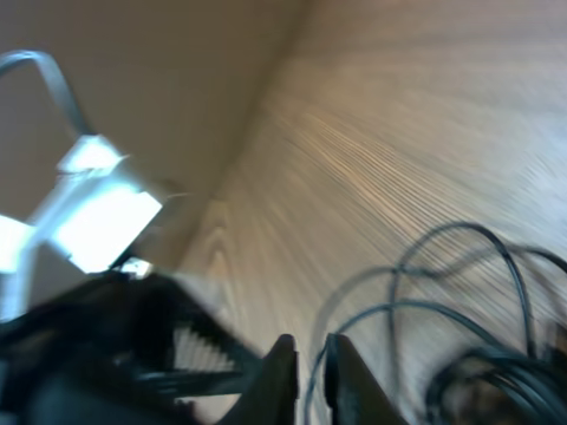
- The spot at x=514, y=260 and the spot at x=158, y=119: how much farther off is the second one?
A) 112 centimetres
B) 233 centimetres
C) 26 centimetres
D) 54 centimetres
- D
- Which lies at the greater depth: the spot at x=449, y=61 or the spot at x=154, y=157?
A) the spot at x=449, y=61
B) the spot at x=154, y=157
- B
- From this vantage point, how far off is the spot at x=311, y=190?
A) 19 centimetres
B) 59 centimetres
C) 41 centimetres
D) 28 centimetres
- C
- Does the spot at x=152, y=132 or the spot at x=261, y=327 sit farther from the camera?
A) the spot at x=152, y=132
B) the spot at x=261, y=327
- A
- How far off is the spot at x=158, y=119 from the spot at x=514, y=260?
A) 41 centimetres
B) 67 centimetres
C) 25 centimetres
D) 109 centimetres
- B
- What is the distance between the spot at x=261, y=327 and the spot at x=449, y=61, measured point to point?
A) 19 centimetres
B) 30 centimetres
- B
